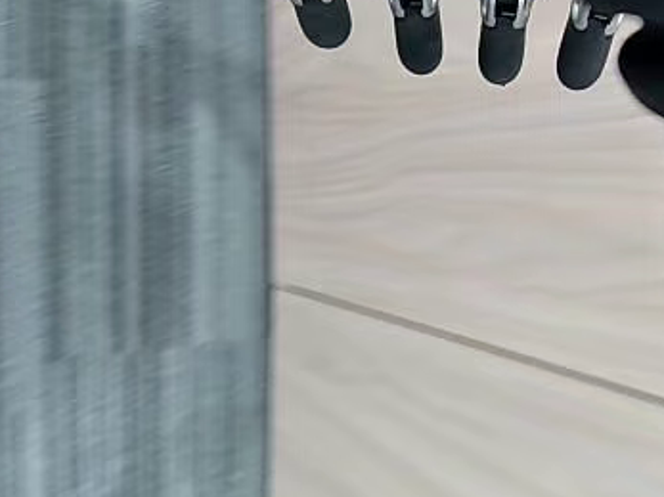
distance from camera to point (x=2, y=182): 59cm.
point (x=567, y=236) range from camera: 35cm.
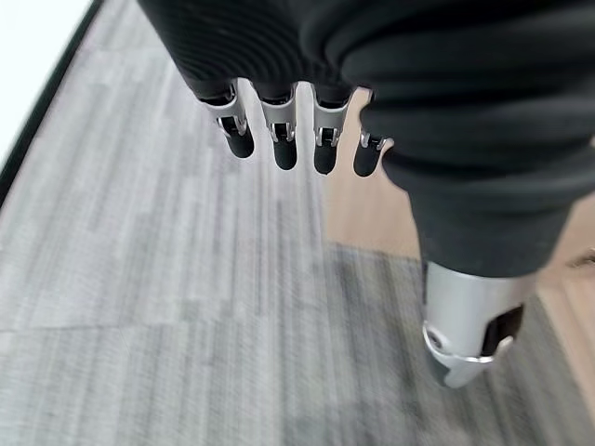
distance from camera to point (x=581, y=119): 4cm.
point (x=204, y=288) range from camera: 58cm.
